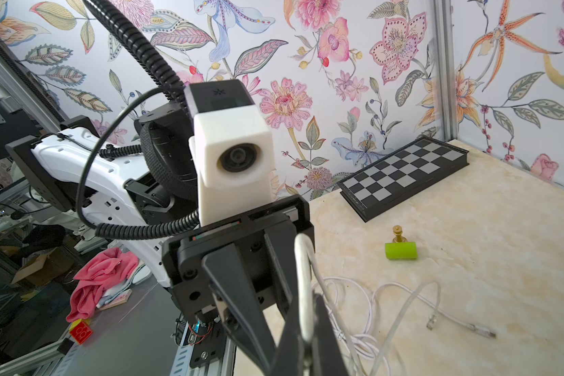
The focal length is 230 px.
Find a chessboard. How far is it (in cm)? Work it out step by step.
Position in the image: (427, 160)
Edges: (349, 203), (452, 145)
Apparent size = √((452 - 349)² + (203 - 145)²) = 118 px
Actual size ≈ 32.3 cm
Depth = focal length × actual size / apparent size = 230 × 32.3 / 118 = 63.0 cm
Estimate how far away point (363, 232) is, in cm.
55.7
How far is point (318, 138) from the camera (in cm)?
71.9
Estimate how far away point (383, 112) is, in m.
0.71
